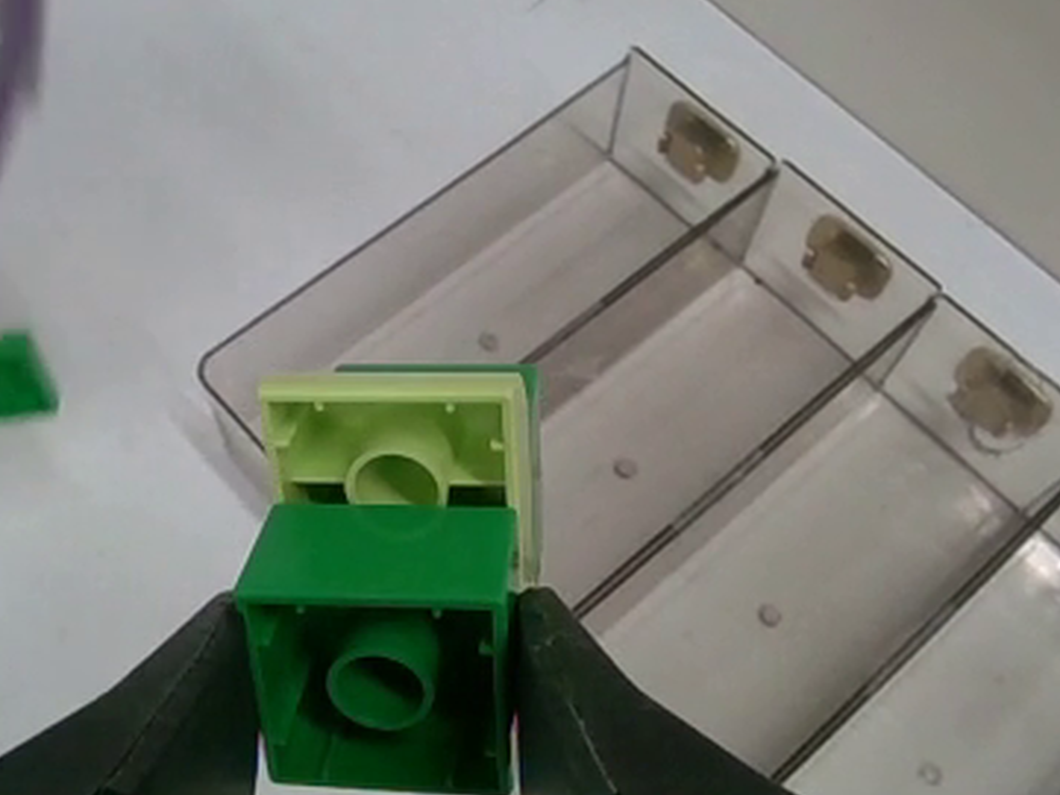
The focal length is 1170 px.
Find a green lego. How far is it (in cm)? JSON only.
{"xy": [377, 605], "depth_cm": 13.2}
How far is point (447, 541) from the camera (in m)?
0.140
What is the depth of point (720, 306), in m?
0.494
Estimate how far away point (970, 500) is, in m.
0.457
